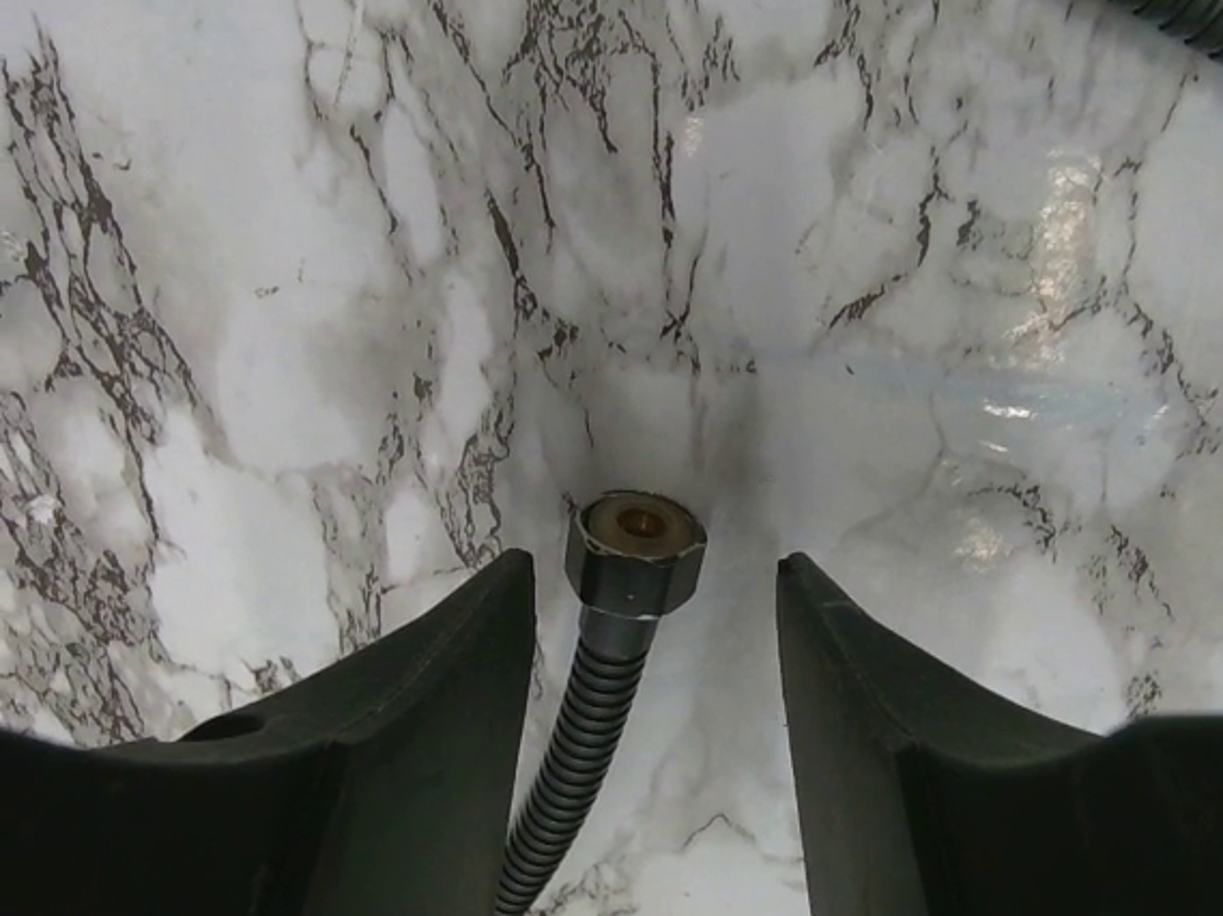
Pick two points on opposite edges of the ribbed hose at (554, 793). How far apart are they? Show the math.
True size ≈ 1.3 cm
Endpoints: (533, 786), (590, 807)
Size in the image = √((590 − 533)² + (807 − 786)²) = 61 px
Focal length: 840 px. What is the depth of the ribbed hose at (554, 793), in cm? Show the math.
Depth = focal length × true size ÷ size in the image = 840 × 1.3 ÷ 61 = 17.9 cm
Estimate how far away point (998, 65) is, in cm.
12.0
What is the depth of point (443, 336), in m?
0.147
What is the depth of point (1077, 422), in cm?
14.3
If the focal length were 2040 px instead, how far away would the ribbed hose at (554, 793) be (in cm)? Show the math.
Depth = focal length × true size ÷ size in the image = 2040 × 1.3 ÷ 61 = 43.5 cm
